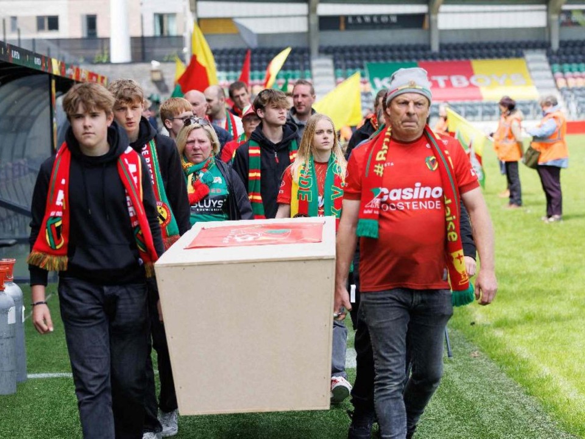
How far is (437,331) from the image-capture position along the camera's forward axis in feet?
14.3

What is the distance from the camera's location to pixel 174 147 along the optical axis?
4.75m

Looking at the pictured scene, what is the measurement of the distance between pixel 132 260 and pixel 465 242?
170 cm

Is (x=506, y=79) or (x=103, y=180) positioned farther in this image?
(x=506, y=79)

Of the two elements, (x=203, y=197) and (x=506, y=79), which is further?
(x=506, y=79)

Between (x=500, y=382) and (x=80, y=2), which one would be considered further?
(x=80, y=2)

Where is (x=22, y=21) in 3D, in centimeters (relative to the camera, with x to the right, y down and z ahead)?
(-808, -592, 2855)

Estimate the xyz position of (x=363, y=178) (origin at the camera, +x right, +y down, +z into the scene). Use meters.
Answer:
(0.31, -0.18, 4.23)

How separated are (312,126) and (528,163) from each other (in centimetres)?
965

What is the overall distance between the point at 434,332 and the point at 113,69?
2940 cm

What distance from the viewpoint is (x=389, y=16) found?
5165cm

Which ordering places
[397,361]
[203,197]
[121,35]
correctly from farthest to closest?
[121,35] > [203,197] > [397,361]

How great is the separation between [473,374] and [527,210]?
35.1ft

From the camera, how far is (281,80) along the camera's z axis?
46.3m

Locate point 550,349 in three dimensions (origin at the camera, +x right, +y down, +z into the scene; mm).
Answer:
(1940, 974, 7297)

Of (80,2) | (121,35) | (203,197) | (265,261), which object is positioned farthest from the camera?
(80,2)

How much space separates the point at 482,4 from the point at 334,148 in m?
48.7

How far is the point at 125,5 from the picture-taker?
32406 mm

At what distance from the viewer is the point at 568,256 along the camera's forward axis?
39.1 ft

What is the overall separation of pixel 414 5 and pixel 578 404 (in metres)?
47.8

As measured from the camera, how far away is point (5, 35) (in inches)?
901

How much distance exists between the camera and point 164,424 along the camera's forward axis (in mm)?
5247

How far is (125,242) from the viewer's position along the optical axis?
415cm
